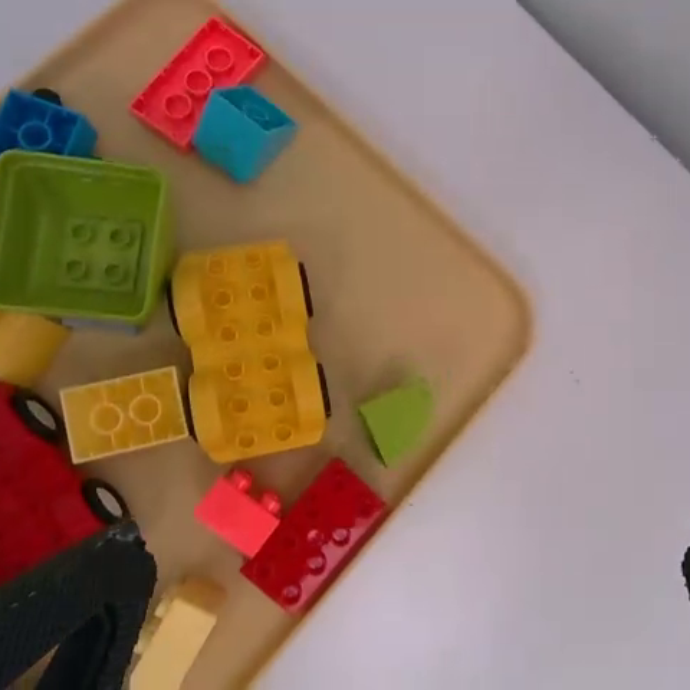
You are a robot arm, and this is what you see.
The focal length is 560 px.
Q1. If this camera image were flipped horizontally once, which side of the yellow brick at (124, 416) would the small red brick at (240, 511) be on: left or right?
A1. left

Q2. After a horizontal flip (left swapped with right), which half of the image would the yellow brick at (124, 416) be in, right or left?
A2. right

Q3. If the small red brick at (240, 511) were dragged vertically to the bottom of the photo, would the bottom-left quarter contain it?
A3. yes

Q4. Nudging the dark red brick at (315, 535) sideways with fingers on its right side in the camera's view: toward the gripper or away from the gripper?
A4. away from the gripper

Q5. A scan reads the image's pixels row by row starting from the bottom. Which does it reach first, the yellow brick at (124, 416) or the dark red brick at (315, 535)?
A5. the dark red brick

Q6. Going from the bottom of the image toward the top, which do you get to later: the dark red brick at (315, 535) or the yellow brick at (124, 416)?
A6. the yellow brick

